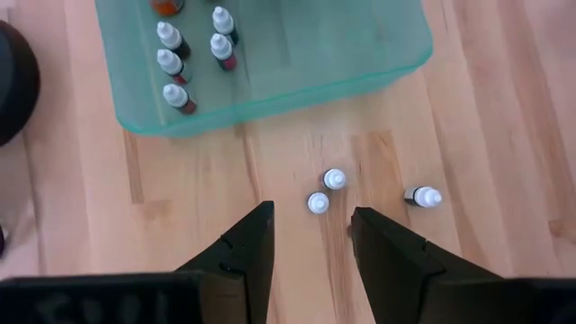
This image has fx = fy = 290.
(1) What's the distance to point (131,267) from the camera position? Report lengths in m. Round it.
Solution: ~0.27 m
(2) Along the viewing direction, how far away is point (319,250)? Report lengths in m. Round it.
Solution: ~0.28 m
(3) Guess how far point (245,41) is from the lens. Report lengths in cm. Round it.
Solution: ~29 cm
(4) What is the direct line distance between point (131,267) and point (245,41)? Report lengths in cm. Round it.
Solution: ~25 cm
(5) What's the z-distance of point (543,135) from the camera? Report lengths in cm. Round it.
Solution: ~29 cm
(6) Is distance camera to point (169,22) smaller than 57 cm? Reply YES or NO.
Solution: YES
